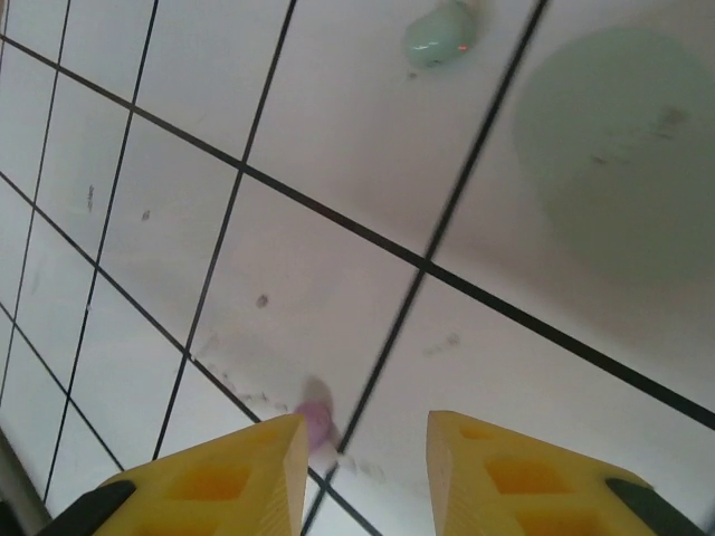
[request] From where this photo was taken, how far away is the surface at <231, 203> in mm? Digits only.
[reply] 204
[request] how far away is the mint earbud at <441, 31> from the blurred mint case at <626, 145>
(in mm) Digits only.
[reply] 66
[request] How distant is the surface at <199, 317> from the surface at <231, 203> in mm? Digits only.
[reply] 60
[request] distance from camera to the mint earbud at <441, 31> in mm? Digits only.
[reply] 140
